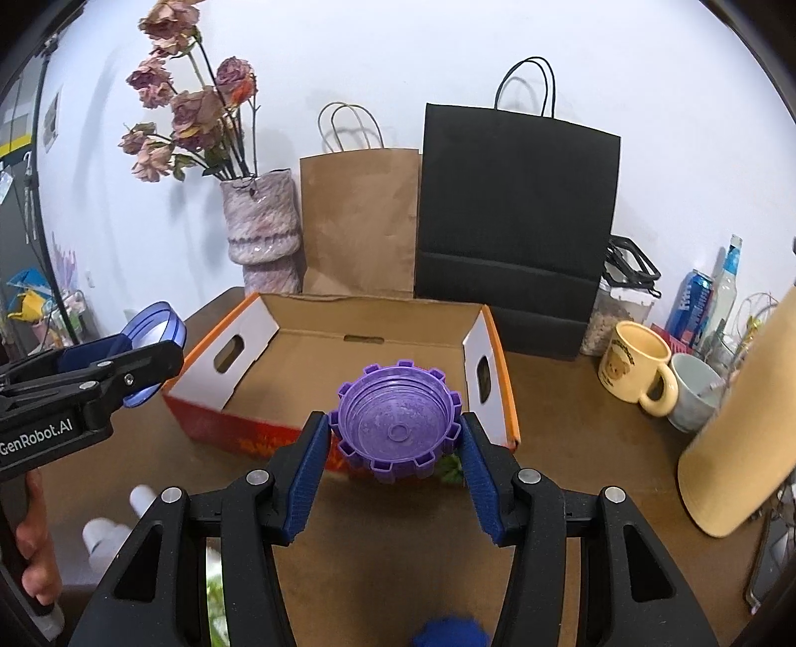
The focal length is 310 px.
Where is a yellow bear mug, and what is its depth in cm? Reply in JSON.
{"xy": [637, 356], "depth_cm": 28.4}
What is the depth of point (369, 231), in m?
0.425
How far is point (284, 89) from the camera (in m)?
0.378
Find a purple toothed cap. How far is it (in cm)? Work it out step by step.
Pixel: (393, 423)
Edges: (333, 430), (461, 411)
Size in the image = sqrt((461 - 333)**2 + (430 - 411)**2) = 129 px
Physical size ~ 5.0 cm
Depth = focal length * physical size / size in the image = 310 * 5.0 / 129 = 12.0 cm
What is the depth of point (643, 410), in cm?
29.7
